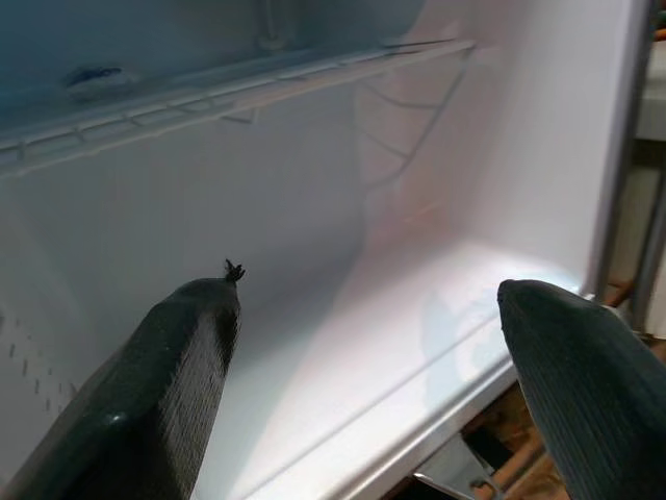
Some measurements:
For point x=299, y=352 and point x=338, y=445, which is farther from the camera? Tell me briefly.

Comparing point x=299, y=352 with point x=338, y=445, the object at greater depth is point x=299, y=352.

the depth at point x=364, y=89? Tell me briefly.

The distance between the lens and point x=364, y=89 is 0.394 m.

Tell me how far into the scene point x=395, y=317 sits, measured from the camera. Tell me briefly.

Along the camera's viewing axis, point x=395, y=317 is 0.361 m out.

